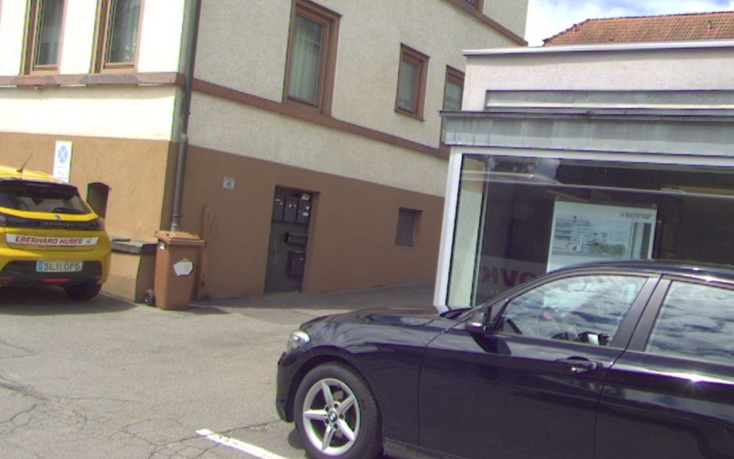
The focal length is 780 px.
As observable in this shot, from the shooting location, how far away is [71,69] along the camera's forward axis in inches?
468

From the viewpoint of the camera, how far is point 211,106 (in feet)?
35.7

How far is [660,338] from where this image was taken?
3.83 meters

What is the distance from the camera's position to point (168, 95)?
34.6 feet

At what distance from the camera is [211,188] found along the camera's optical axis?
10926 millimetres

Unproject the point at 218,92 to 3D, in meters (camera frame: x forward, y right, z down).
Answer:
(10.82, -1.96, -1.76)

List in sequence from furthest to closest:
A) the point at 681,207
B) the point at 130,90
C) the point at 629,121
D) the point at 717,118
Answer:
the point at 681,207 → the point at 130,90 → the point at 629,121 → the point at 717,118

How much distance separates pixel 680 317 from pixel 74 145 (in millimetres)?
9790

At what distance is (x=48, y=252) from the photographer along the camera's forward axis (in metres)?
9.01

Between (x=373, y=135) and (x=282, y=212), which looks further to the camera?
(x=373, y=135)

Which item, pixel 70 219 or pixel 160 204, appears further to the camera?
pixel 160 204

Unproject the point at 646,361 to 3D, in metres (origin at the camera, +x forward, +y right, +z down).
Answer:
(3.54, 1.31, 0.59)

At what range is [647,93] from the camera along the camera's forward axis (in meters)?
6.56

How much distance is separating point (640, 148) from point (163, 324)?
18.6 ft

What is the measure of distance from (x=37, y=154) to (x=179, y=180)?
314cm

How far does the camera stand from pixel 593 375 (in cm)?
363

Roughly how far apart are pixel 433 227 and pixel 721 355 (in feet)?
35.8

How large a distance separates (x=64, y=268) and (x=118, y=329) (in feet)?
3.61

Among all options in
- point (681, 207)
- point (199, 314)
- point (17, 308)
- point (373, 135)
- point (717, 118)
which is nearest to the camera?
point (717, 118)

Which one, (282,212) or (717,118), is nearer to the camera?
(717,118)

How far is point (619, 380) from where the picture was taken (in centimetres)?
364

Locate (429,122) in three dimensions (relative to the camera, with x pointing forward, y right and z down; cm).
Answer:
(1489, 122, -194)

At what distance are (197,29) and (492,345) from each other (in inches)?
299
